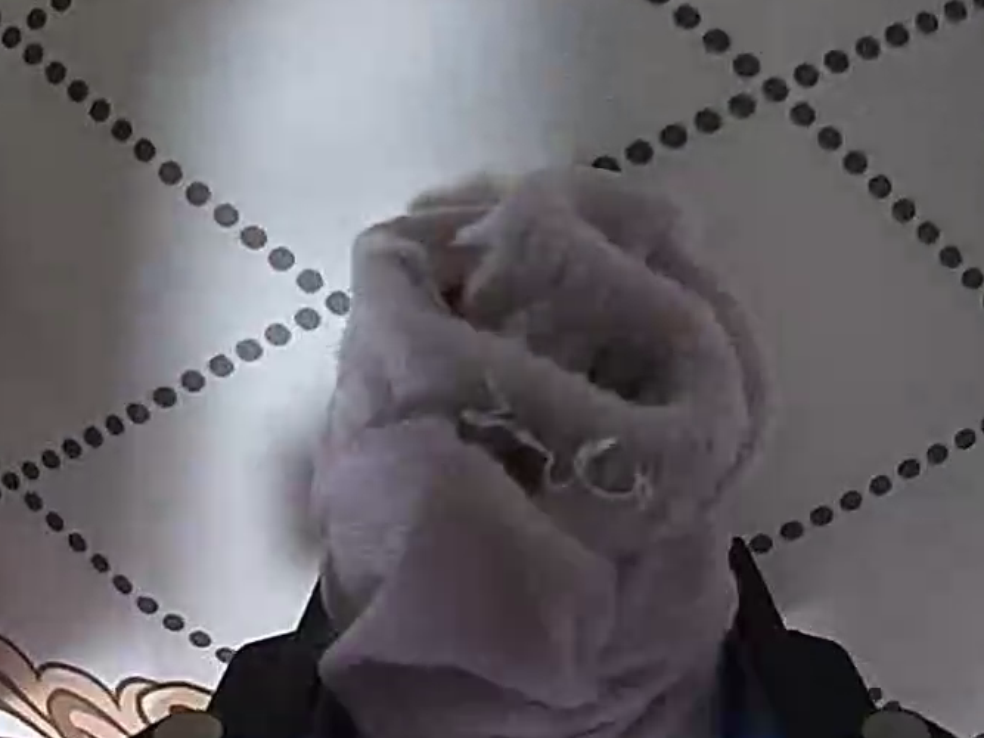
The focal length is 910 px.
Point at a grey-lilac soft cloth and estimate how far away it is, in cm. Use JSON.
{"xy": [546, 408], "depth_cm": 9.0}
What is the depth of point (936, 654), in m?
0.105
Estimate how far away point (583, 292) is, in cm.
9.3
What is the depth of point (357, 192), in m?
0.095
